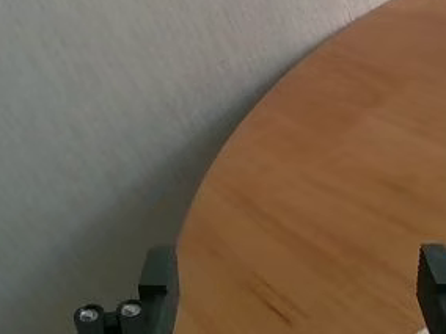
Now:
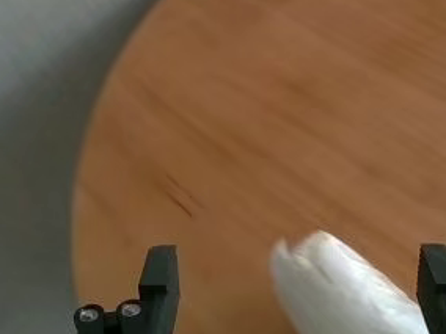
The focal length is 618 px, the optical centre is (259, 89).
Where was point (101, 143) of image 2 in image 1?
[194, 250]
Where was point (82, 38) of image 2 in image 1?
[175, 154]
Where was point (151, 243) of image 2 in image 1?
out of view
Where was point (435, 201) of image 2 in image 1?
out of view
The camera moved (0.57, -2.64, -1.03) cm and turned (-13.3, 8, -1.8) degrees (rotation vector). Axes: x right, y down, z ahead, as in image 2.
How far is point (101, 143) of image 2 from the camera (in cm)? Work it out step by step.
In image 1: (194, 250)
Lens distortion: small
Without the rotation = (194, 250) rotated by (13.3, -8, 1.8) degrees = (105, 102)
Disparity in y = 102 − 143 = -41 px
Pixels from centre = 102 − 89 = 13 px
Depth = (focal length × move down − pixels from centre × move ahead) ÷ disparity = (618 × (-2.64) − 13 × (-1.03)) ÷ (-41) = (-1631.52 − (-13.39)) ÷ (-41) = -1618.13 ÷ (-41) = 39.5 cm
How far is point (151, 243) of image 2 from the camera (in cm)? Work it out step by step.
In image 1: out of view, so can't triangulate
Estimated depth ≈ 33.8 cm
